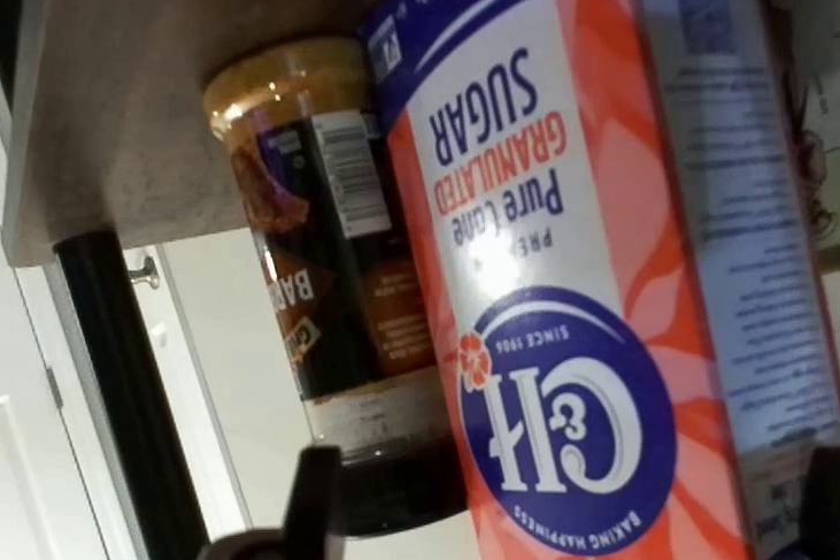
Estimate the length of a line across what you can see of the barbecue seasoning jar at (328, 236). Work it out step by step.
Real size ≈ 13.8 cm
Edges: (275, 45), (409, 528)
Size in the image = √((409 − 275)² + (528 − 45)²) = 501 px
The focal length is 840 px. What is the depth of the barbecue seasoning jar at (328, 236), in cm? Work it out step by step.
Distance = focal length × real size / size in the image = 840 × 13.8 / 501 = 23.1 cm
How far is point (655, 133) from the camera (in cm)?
15.9
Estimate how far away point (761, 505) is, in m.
0.159
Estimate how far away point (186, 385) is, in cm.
170.1
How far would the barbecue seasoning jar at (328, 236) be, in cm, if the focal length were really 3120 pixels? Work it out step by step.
Distance = focal length × real size / size in the image = 3120 × 13.8 / 501 = 85.9 cm
